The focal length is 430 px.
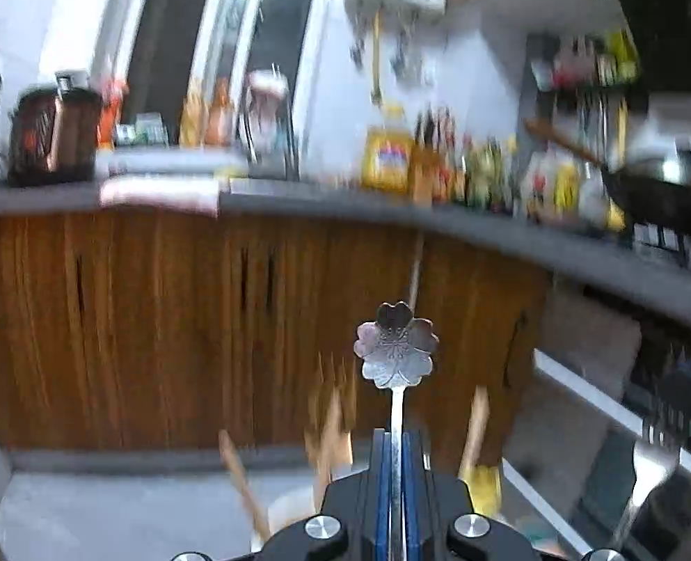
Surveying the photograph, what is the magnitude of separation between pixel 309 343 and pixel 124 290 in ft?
1.570

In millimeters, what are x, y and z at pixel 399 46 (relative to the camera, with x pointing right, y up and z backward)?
(177, 899, -1457)

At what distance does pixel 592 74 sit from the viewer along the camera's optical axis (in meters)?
1.027

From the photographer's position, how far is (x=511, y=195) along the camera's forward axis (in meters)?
1.276

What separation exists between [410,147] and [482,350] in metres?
0.840

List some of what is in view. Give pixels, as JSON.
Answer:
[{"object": "fork", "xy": [648, 462]}]

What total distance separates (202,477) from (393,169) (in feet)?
3.722

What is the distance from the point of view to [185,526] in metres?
0.900

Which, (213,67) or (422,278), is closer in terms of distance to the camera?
(422,278)

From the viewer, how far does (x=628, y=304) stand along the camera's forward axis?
49.5cm

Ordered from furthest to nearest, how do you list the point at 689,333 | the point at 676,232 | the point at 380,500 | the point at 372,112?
1. the point at 372,112
2. the point at 676,232
3. the point at 689,333
4. the point at 380,500

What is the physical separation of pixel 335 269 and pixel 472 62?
0.918 meters

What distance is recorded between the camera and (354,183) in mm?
1470

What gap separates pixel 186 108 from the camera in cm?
135.8

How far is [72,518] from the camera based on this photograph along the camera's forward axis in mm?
829

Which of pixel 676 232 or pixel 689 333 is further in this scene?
pixel 676 232

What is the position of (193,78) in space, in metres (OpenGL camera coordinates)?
(-0.590, 0.779, -1.438)

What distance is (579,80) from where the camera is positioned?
107.7cm
